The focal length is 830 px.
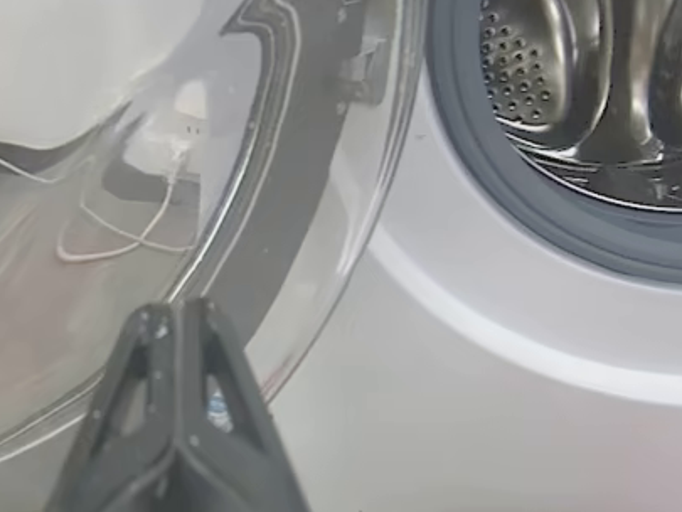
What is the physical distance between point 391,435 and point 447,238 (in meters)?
0.165

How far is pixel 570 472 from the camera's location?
627mm

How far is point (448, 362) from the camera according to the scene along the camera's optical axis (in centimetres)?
59.4

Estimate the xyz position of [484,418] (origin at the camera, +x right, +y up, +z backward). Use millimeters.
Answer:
(100, -116, -614)

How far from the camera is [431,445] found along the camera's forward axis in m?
0.635

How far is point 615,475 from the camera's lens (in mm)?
623

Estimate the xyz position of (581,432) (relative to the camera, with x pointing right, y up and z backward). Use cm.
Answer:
(16.4, -12.3, -60.7)

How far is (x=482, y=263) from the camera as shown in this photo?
57.5cm

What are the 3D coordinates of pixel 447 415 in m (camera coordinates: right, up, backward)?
(0.075, -0.115, -0.618)

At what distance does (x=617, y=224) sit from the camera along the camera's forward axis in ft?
1.830

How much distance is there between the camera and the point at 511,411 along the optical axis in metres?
0.608

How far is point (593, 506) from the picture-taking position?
64.0 centimetres

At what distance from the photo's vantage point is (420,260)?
0.578 meters
